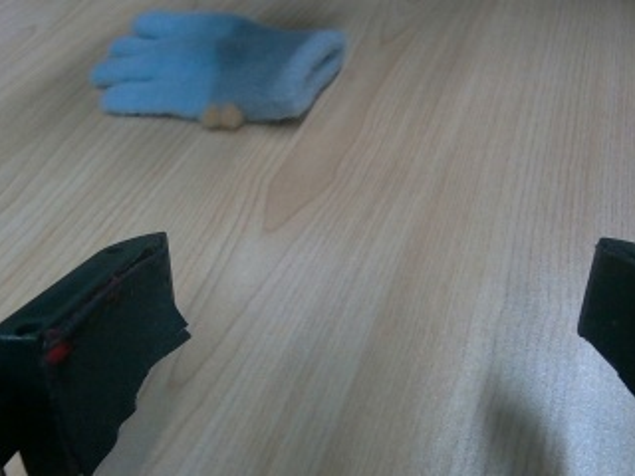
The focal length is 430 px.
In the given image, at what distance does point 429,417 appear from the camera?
0.111 metres

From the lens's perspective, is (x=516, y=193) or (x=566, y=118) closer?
(x=516, y=193)

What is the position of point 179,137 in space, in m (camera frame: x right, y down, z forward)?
(-0.061, -0.044, 0.194)

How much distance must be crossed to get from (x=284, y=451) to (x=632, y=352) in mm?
82

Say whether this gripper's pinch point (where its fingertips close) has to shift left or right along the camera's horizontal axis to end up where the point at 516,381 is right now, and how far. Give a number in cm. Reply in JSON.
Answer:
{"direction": "right", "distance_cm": 3.9}

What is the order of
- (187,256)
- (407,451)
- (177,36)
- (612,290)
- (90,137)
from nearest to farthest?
(612,290)
(407,451)
(187,256)
(90,137)
(177,36)

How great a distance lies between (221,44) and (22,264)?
0.428ft

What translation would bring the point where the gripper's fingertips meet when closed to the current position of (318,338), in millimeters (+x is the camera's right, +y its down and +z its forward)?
(-14, 22, 16)

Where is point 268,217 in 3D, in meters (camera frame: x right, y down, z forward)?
(-0.018, -0.008, 0.160)

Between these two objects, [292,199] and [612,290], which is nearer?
[612,290]

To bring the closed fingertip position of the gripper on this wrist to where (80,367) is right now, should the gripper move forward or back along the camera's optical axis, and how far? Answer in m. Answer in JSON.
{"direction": "back", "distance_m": 0.048}

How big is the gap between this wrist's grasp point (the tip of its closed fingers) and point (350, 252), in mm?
33

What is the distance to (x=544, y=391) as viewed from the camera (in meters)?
0.111

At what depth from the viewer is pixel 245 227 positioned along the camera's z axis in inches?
6.22

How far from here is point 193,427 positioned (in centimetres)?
11.7

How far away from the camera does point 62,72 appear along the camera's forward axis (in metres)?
0.242

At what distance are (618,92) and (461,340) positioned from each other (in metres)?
0.141

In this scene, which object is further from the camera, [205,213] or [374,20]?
[374,20]

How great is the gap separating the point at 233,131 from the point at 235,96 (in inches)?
0.60

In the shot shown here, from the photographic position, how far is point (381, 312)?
131mm

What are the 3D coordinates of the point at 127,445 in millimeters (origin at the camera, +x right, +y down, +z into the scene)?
(-50, 55, 116)

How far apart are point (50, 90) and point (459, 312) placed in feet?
0.763

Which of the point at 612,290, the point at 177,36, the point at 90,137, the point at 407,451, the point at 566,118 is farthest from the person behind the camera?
the point at 177,36

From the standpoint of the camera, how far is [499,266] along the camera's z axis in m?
0.136

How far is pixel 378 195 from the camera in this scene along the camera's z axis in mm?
160

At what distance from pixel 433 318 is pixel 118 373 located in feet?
0.287

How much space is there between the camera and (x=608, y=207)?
0.144 meters
